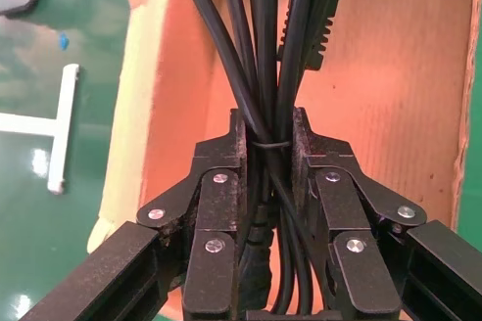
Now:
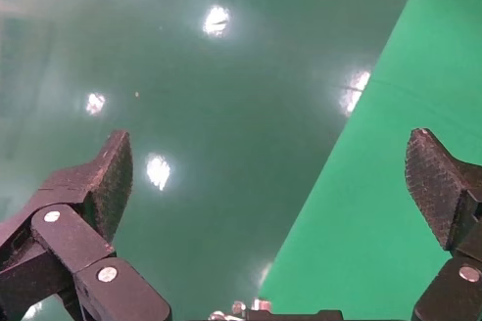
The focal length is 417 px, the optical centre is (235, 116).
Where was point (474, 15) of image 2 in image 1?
out of view
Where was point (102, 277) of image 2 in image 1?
on the gripper
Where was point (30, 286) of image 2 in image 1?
on the gripper
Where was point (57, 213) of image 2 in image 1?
on the gripper
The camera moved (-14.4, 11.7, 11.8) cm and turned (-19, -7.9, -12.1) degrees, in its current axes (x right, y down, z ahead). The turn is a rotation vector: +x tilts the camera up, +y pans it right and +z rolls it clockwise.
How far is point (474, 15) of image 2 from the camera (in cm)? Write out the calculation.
Match in image 1: out of view, so can't triangulate
Estimated depth ≈ 26.7 cm
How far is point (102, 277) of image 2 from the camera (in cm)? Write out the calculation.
Match in image 1: it moves with the camera, so can't triangulate
Estimated depth ≈ 8.5 cm
